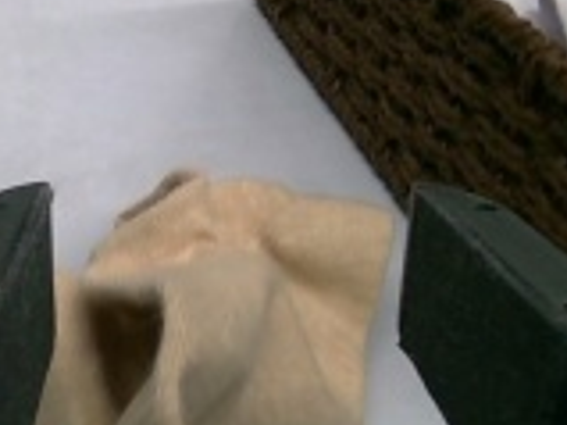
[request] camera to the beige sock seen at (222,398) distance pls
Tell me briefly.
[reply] Looks like 17.0cm.
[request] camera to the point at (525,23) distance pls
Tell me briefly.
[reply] Looks like 20.9cm.
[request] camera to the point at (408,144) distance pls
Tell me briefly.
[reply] Looks like 25.2cm.
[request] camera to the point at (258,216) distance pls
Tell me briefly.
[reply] Looks like 22.5cm.
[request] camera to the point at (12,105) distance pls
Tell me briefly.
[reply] Looks like 25.7cm.
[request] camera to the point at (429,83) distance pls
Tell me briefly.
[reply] Looks like 24.0cm.
